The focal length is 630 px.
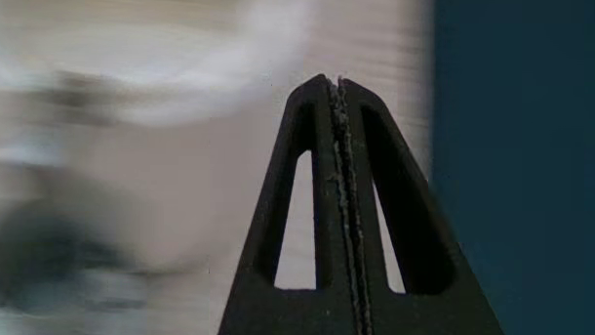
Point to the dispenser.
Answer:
(115, 58)

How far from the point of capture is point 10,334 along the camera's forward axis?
44.0 centimetres

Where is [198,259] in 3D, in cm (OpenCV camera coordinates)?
(-8.6, 7.8, 54.4)

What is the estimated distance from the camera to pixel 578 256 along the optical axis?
98.3 cm

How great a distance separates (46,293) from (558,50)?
1.056 metres

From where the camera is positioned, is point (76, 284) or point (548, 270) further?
point (548, 270)

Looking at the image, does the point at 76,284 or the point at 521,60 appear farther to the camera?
the point at 521,60

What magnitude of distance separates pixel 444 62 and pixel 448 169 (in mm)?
224

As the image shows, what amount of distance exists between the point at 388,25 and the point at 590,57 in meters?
0.664

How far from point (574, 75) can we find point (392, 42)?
61.5cm

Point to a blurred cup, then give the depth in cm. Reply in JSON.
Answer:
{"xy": [38, 262], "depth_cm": 46.6}

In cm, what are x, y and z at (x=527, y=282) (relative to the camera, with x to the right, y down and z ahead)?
(33.5, 16.7, 94.2)

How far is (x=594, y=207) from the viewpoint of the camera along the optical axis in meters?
1.035

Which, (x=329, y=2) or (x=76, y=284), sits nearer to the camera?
(x=76, y=284)

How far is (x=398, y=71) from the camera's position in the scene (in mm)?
694

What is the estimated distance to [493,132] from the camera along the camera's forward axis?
107.3cm

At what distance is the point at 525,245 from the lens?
0.974 meters

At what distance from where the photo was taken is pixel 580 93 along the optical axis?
3.794 feet

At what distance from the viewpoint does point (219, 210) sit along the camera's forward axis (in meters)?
0.547
